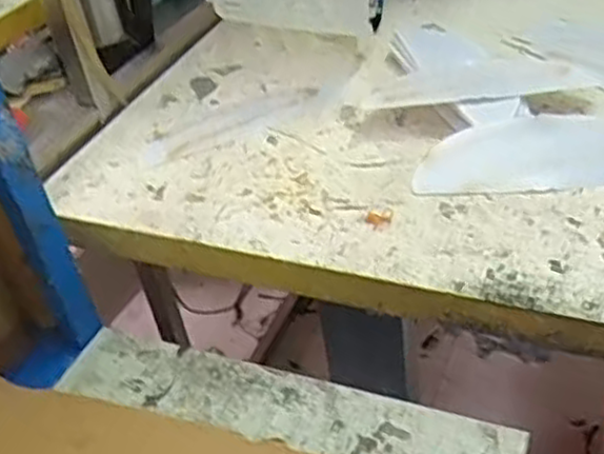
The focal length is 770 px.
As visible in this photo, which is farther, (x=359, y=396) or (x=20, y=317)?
(x=20, y=317)

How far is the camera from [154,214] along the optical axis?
67.9 centimetres

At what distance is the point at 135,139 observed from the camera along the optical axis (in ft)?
2.563

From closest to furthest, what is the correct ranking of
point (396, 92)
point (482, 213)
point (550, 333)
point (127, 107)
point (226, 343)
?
point (550, 333), point (482, 213), point (396, 92), point (127, 107), point (226, 343)

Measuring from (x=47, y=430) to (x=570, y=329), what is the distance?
0.393 metres

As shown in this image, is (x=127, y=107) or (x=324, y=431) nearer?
(x=324, y=431)

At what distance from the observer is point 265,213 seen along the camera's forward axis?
66.4 centimetres

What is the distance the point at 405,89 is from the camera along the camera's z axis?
0.740 m

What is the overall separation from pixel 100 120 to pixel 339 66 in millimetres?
264

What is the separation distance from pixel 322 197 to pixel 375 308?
11.8 centimetres

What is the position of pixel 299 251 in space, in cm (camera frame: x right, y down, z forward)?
(-0.2, 1.9, 61.6)

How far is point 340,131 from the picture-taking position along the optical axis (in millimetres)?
749

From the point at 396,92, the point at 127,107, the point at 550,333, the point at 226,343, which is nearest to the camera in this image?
the point at 550,333

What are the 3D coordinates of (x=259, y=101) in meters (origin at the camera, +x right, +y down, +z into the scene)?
(-0.044, -0.131, 0.807)

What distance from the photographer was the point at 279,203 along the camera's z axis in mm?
672

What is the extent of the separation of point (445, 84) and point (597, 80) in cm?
15.1

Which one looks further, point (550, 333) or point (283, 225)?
point (283, 225)

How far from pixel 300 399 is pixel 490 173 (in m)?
0.250

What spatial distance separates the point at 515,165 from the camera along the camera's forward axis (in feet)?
2.154

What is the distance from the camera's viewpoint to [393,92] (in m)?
0.745

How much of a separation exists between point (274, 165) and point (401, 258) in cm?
17.8

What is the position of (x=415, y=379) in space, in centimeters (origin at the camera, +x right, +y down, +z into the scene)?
(19.9, 26.7, 135.9)

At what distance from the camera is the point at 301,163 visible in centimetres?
71.1
